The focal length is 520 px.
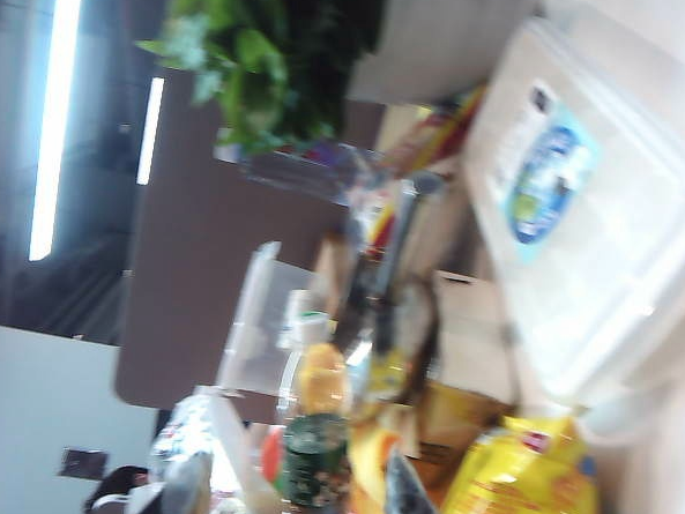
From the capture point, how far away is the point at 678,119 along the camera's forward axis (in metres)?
0.240

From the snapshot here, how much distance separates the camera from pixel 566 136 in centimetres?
25.8

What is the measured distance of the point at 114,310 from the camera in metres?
4.254

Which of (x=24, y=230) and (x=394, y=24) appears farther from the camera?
(x=24, y=230)

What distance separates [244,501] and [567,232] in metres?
0.435

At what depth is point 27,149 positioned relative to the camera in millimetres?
3855

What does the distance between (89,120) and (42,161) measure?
0.467m

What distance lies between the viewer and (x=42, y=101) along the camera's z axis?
12.798ft

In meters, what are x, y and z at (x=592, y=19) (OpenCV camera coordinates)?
(0.159, -0.151, 0.335)

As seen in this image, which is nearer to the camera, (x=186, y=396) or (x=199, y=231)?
(x=199, y=231)

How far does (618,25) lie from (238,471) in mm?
527

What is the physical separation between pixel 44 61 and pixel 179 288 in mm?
3912

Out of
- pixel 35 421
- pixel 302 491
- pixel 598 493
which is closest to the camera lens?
pixel 598 493

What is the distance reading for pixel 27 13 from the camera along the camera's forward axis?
11.606 ft

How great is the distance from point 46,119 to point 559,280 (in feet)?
14.734

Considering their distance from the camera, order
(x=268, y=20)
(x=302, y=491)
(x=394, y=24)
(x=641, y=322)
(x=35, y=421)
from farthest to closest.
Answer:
(x=35, y=421) → (x=302, y=491) → (x=394, y=24) → (x=268, y=20) → (x=641, y=322)

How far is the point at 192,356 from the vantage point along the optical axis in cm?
78.8

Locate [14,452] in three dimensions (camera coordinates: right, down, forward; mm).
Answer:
(-1408, 838, 2265)

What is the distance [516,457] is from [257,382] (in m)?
0.368

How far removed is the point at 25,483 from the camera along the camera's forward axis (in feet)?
7.182

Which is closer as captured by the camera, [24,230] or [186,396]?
[186,396]

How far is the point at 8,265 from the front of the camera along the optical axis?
3912 millimetres

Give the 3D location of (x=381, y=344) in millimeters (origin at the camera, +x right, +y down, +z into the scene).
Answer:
(24, 54, 323)
